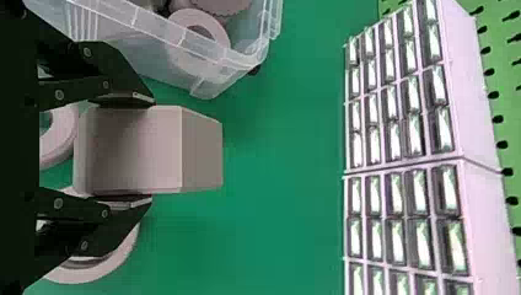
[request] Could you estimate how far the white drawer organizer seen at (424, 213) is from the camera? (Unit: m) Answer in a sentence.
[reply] From the look of it, the white drawer organizer seen at (424, 213) is 0.403 meters from the camera.
